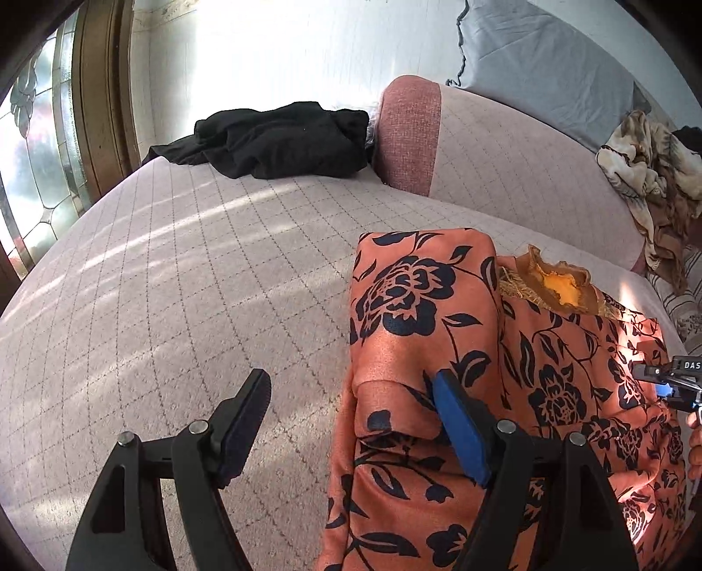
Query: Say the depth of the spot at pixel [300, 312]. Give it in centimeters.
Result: ~20.6 cm
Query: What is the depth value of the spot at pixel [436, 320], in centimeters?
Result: ~14.3 cm
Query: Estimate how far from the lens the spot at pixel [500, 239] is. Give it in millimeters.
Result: ~343 mm
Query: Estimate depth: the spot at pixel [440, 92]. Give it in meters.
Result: ~0.369 m
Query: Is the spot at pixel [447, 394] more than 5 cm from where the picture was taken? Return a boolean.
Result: true
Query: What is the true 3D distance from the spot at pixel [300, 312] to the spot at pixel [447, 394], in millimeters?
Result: ~137 mm
